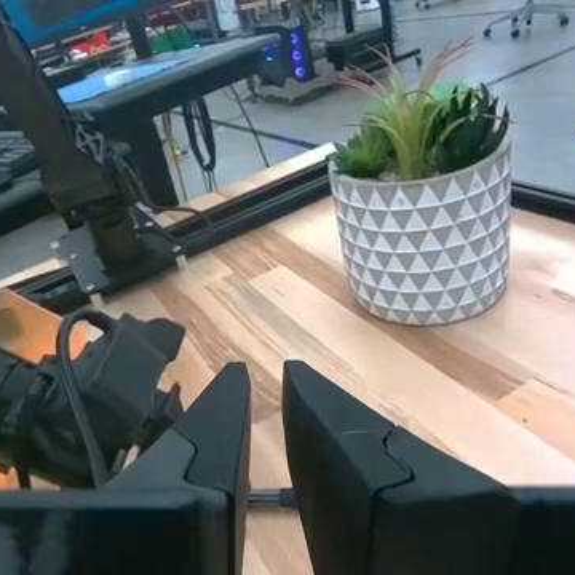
**Question:** Check: the patterned pot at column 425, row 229 lies to the left of the end effector?
**Answer:** No

**Question:** Along the gripper's forward direction, how far do the fingertips have left to the patterned pot? A rough figure will do. Answer in a sentence.
**Answer:** The forward offset of the patterned pot from the gripper's fingertips along the tool axis is 263 millimetres.

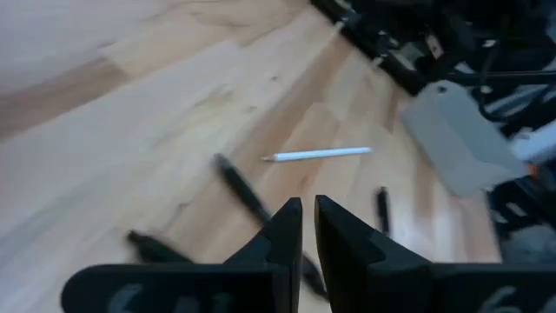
**Question:** Check: the white pencil lies to the left of the end effector?
**Answer:** No

**Question:** Along the gripper's forward direction, how far do the fingertips have left to the white pencil? A rough figure will do. Answer in a sentence.
**Answer:** The forward offset of the white pencil from the gripper's fingertips along the tool axis is 210 millimetres.

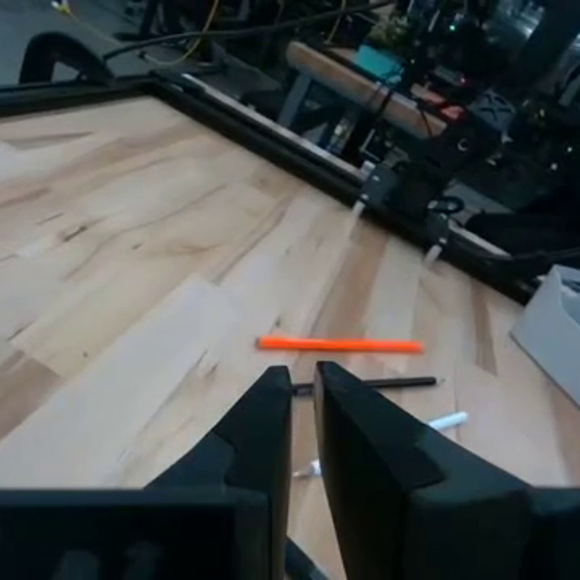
**Question:** Along the gripper's forward direction, how far do the fingertips have left to the orange pencil? A rough figure will do. Answer in a sentence.
**Answer:** The forward offset of the orange pencil from the gripper's fingertips along the tool axis is 224 millimetres.

